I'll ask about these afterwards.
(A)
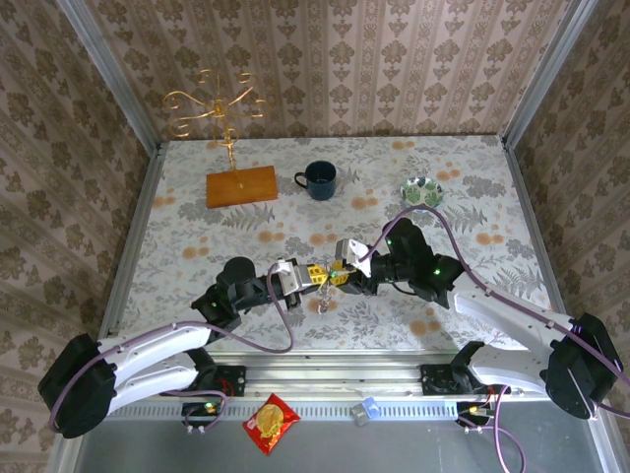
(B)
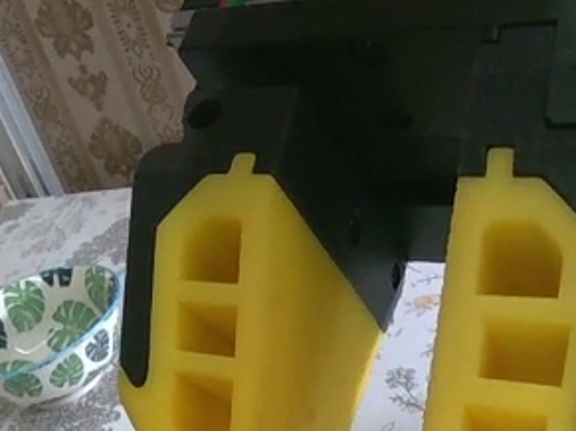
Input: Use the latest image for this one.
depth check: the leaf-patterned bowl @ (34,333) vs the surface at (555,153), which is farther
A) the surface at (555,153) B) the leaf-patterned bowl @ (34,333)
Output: B
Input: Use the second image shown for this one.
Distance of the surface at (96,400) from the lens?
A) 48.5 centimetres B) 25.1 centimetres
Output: A
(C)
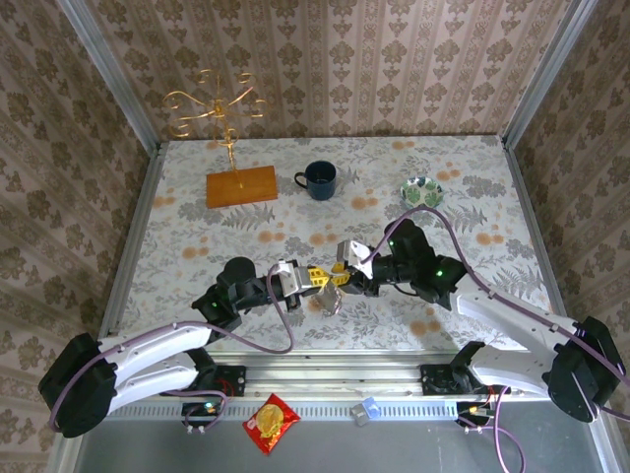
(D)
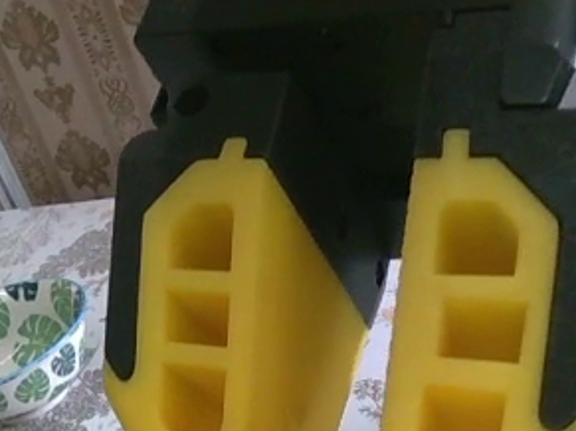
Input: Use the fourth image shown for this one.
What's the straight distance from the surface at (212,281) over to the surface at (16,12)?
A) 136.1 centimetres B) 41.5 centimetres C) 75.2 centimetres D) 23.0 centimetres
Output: C
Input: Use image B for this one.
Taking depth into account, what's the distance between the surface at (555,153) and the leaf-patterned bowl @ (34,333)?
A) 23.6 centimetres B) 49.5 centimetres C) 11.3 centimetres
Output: B
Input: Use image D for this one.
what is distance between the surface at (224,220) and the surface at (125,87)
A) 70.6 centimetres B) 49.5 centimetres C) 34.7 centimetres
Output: A
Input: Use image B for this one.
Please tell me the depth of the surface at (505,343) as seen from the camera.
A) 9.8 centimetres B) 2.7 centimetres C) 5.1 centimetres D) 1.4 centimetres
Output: A
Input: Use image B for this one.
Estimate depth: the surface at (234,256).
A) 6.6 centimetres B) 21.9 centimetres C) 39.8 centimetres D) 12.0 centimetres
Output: D
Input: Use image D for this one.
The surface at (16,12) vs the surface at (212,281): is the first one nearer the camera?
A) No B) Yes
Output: A
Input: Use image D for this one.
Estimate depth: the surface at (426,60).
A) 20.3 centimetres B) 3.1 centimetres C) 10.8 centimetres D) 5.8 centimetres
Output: C
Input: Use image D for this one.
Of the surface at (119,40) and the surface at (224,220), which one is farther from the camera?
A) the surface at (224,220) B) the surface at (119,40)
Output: B
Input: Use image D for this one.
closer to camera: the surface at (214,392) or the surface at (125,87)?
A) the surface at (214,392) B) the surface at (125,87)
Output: A
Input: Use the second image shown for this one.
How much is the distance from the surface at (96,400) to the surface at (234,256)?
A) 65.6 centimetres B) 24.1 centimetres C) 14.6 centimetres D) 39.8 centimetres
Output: D
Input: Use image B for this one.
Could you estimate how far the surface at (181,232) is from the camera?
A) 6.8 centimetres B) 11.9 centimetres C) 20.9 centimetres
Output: B
